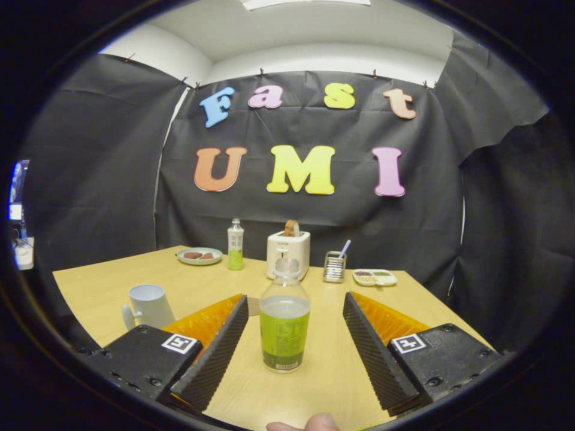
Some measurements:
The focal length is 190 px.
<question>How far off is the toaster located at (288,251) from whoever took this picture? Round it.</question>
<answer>Maybe 24 inches.</answer>
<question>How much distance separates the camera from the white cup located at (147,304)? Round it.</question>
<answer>Looks like 8 inches.</answer>
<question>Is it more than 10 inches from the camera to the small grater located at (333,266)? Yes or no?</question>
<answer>yes</answer>
